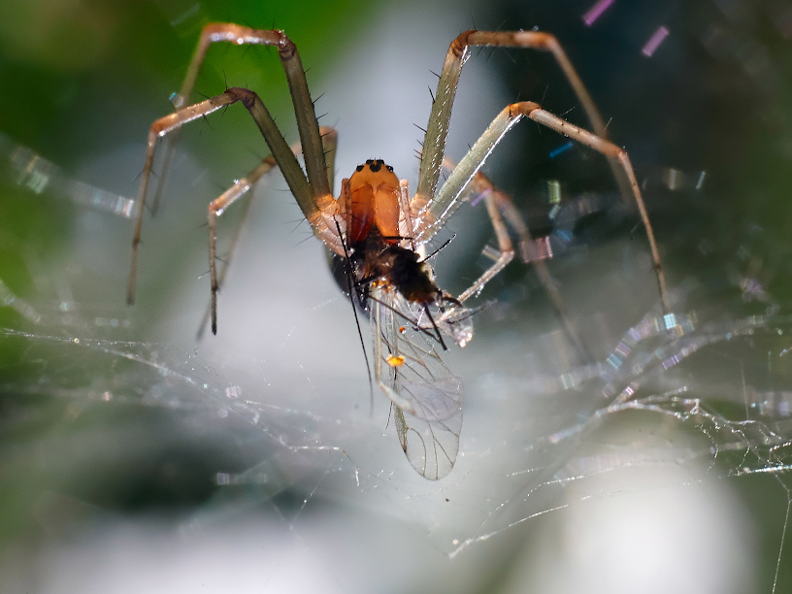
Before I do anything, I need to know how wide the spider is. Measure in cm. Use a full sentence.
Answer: A grasp on the spider requires a jaw opening of about 1.4 centimetres.
